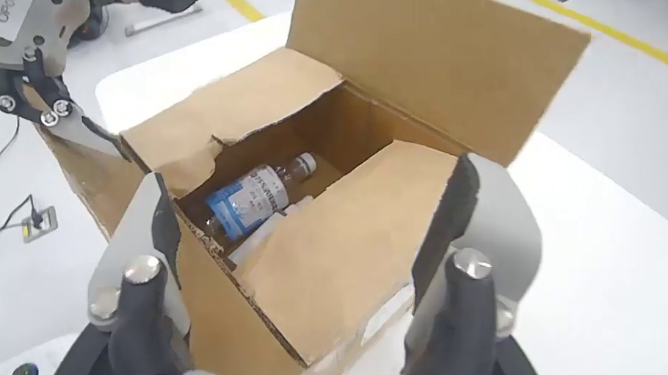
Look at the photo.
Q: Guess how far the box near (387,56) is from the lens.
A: 343 mm.
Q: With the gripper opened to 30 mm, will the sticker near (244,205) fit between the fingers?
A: No.
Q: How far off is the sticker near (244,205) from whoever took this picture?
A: 413 mm.
